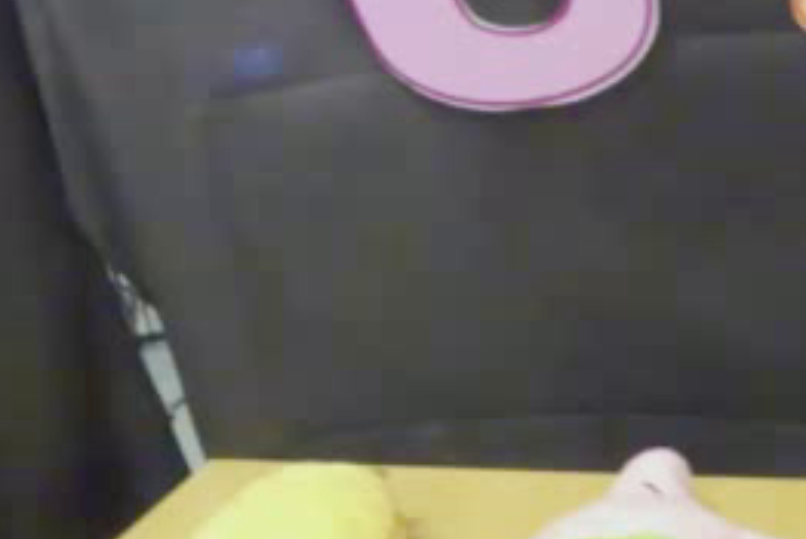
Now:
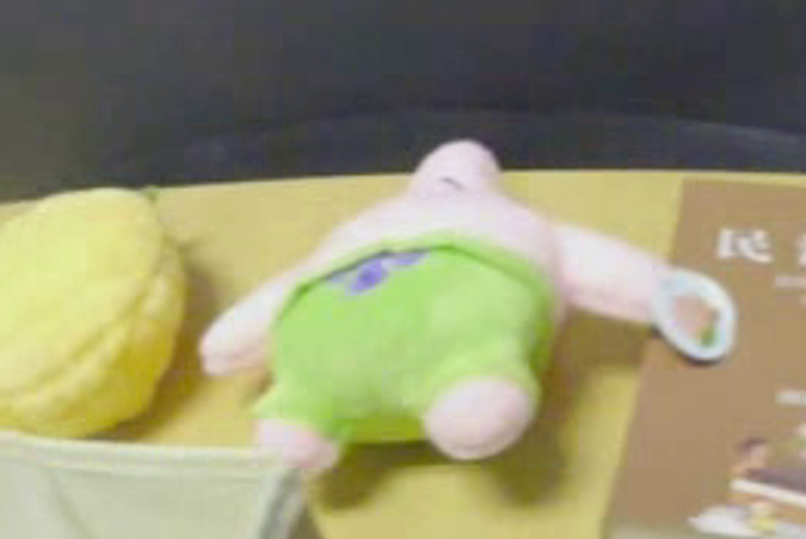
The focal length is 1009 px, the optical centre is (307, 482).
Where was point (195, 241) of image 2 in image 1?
[418, 519]
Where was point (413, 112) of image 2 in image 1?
[617, 414]
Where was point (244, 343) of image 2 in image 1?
out of view
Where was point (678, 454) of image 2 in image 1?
out of view
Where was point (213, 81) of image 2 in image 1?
[443, 366]
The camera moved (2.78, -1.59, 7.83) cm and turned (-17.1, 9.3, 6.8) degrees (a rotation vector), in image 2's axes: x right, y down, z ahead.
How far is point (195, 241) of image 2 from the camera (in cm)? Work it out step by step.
In image 1: (418, 519)
Lens distortion: too large to triangulate
Depth ≈ 70.5 cm
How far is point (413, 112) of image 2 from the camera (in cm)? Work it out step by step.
In image 1: (617, 414)
Lens distortion: too large to triangulate
Depth ≈ 75.2 cm
